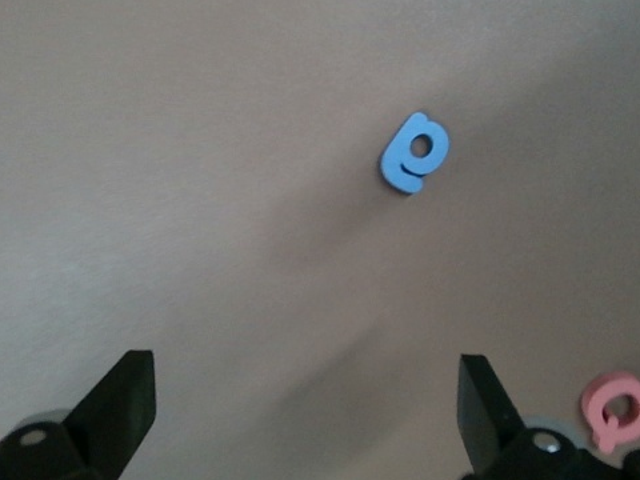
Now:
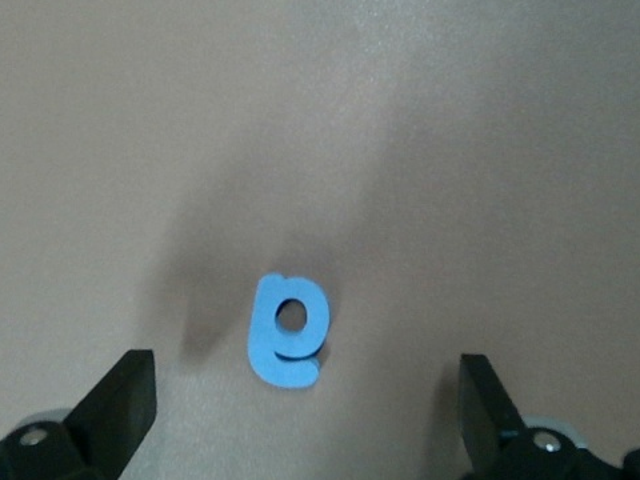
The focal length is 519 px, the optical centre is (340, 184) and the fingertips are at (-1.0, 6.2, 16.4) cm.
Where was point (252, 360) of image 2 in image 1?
[386, 161]
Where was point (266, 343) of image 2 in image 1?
[399, 154]
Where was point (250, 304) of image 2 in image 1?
[399, 127]
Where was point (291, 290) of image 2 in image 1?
[430, 129]
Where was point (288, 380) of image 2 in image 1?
[402, 184]
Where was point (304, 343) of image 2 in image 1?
[422, 165]
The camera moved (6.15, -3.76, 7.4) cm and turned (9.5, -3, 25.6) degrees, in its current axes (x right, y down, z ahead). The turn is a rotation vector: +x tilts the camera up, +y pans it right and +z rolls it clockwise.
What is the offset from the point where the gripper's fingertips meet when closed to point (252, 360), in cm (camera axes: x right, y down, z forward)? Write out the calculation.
Same point in image 1: (386, 161)
Lens distortion: small
With the camera's turn undone = (386, 161) rotated by (-9.5, 3, -25.6) degrees = (417, 221)
Shift in x = 417 - 252 = 165 px
Pixels from centre = 417 - 340 = 77 px
Depth = (focal length × move right - pixels from centre × move ahead) / shift = (519 × 6.15 - 77 × 7.4) / 165 = (3191.85 - 569.8) / 165 = 2622.05 / 165 = 15.9 cm
Right of the camera = (x - centre x) × depth / focal length = (252 - 340) × 15.9 / 519 = -2.7 cm
Down from the camera = (y - centre y) × depth / focal length = (360 - 184) × 15.9 / 519 = 5.4 cm
Offset = (right, down, depth) - fingertips = (-2.7, 5.4, 15.9) - (-1.0, 6.2, 16.4) = (-1.7, -0.8, -0.5) cm
Between the fingers? yes
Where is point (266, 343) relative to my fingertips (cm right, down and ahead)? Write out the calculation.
Same point in image 1: (399, 154)
Lens distortion: small
With the camera's turn undone = (399, 154) rotated by (-9.5, 3, -25.6) degrees = (426, 209)
Shift in x = 426 - 266 = 160 px
Pixels from centre = 426 - 340 = 86 px
Depth = (focal length × move right - pixels from centre × move ahead) / shift = (519 × 6.15 - 86 × 7.4) / 160 = (3191.85 - 636.4) / 160 = 2555.45 / 160 = 16.0 cm
Right of the camera = (x - centre x) × depth / focal length = (266 - 340) × 16.0 / 519 = -2.3 cm
Down from the camera = (y - centre y) × depth / focal length = (343 - 184) × 16.0 / 519 = 4.9 cm
Offset = (right, down, depth) - fingertips = (-2.3, 4.9, 16.0) - (-1.0, 6.2, 16.4) = (-1.3, -1.3, -0.4) cm
Between the fingers? maybe
